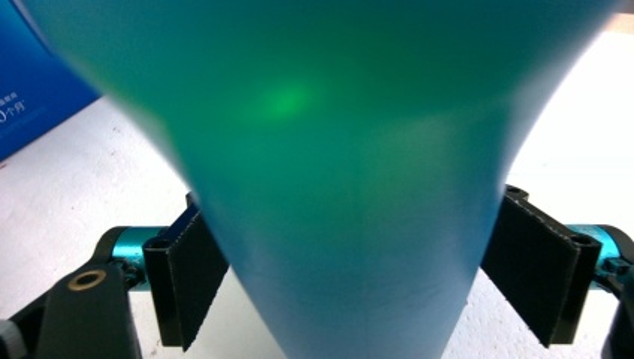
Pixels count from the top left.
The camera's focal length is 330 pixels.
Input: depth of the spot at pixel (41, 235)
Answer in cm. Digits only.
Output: 21.3
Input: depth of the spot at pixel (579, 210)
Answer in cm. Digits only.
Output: 17.8
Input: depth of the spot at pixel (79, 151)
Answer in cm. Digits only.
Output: 26.7
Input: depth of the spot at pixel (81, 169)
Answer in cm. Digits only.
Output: 25.2
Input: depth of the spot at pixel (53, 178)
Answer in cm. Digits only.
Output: 24.9
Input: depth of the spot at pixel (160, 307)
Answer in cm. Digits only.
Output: 7.4
